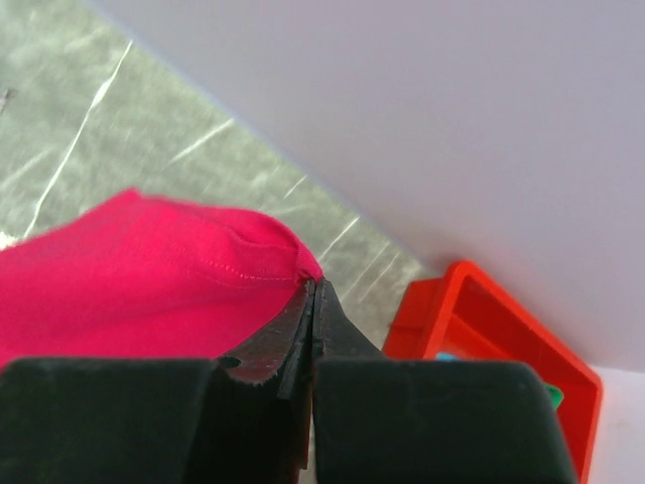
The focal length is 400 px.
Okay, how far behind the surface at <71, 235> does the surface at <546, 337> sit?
Roughly 15.4 centimetres.

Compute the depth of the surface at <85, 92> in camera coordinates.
Roughly 28.0 centimetres.

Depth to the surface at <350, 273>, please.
Roughly 38.6 centimetres.

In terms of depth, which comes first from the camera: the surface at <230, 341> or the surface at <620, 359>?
The surface at <230, 341>.

